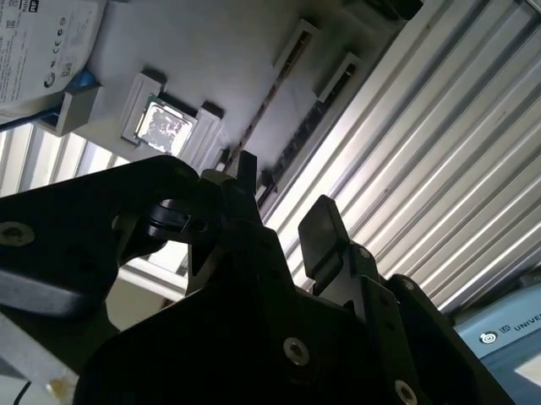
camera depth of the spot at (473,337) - 33.0 cm
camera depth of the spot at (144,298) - 36.9 cm
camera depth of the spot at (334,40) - 22.5 cm
